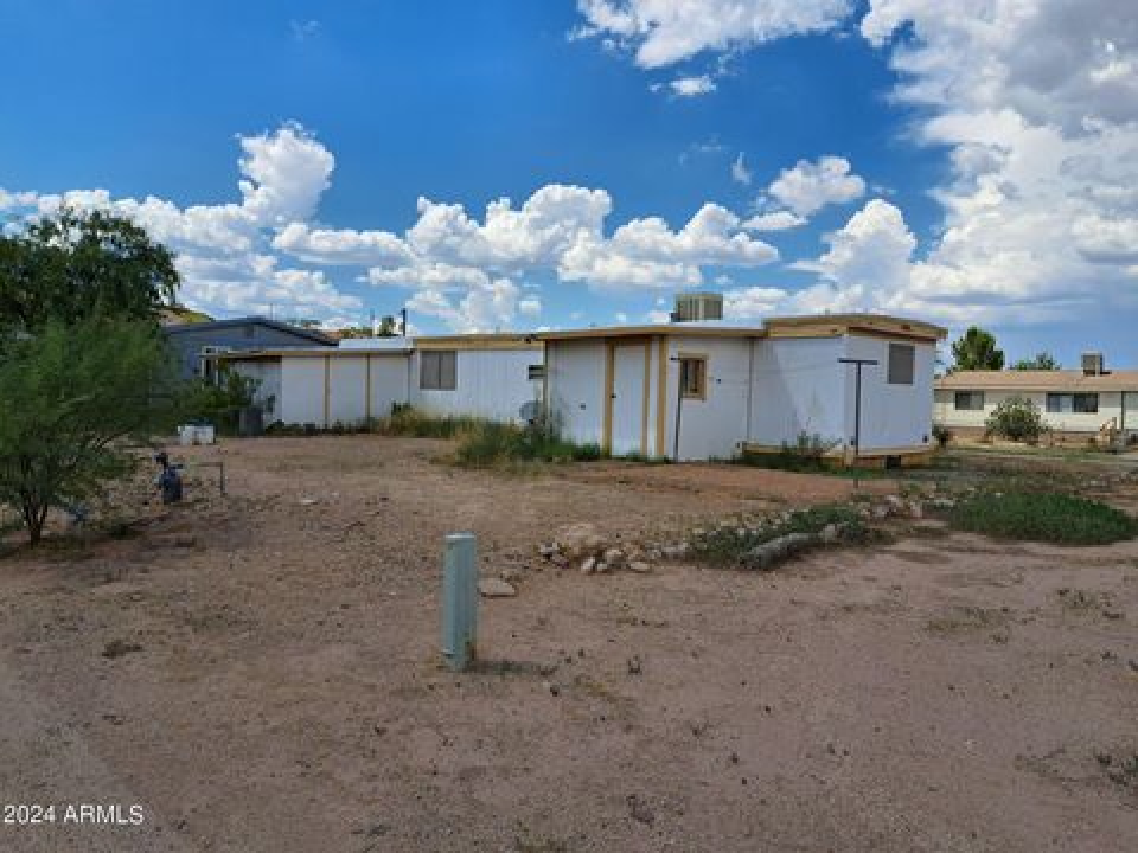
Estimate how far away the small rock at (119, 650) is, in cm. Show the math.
Edge pixels: (101, 654), (140, 643)
Real size ~ 22.5 cm
Apparent size = sqrt((140 - 101)**2 + (654 - 643)**2) = 41 px
Focal length ~ 850 px
Depth = focal length * real size / apparent size = 850 * 22.5 / 41 = 466.5 cm
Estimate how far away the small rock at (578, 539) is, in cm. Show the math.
Edge pixels: (555, 541), (607, 541)
Real size ~ 42.6 cm
Apparent size = 607 - 555 = 52 px
Depth = focal length * real size / apparent size = 850 * 42.6 / 52 = 696.3 cm
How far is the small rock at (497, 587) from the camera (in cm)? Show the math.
Edge pixels: (479, 589), (515, 588)
Real size ~ 25.6 cm
Apparent size = sqrt((515 - 479)**2 + (589 - 588)**2) = 36 px
Depth = focal length * real size / apparent size = 850 * 25.6 / 36 = 604.4 cm
